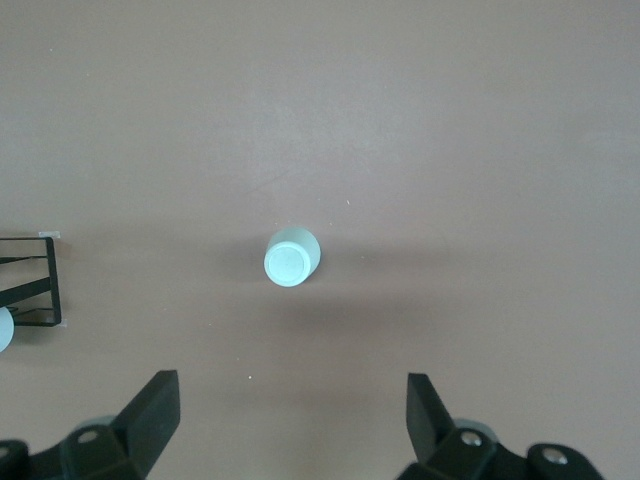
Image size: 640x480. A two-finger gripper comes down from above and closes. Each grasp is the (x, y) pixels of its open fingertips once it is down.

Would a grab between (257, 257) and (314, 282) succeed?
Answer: Yes

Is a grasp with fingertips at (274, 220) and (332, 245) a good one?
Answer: No

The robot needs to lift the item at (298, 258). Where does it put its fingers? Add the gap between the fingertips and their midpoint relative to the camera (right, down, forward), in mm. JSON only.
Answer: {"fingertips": [[263, 242], [319, 270]], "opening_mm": 80, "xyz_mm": [-39, 19, 495]}

